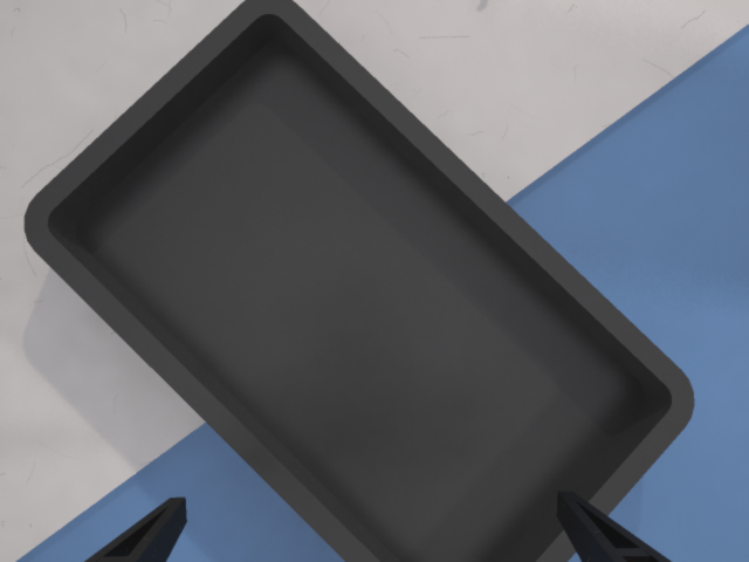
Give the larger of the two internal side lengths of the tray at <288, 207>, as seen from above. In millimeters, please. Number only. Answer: 184
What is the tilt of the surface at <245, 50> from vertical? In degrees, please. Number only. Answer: 0
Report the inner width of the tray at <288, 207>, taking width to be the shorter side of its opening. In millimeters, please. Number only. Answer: 101
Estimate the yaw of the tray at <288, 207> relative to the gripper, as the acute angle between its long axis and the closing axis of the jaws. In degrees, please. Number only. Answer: 45
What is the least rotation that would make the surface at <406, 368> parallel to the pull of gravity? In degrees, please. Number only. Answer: 90
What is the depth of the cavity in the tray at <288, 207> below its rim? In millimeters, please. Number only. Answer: 16
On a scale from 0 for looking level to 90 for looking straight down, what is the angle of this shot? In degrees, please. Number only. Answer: 85
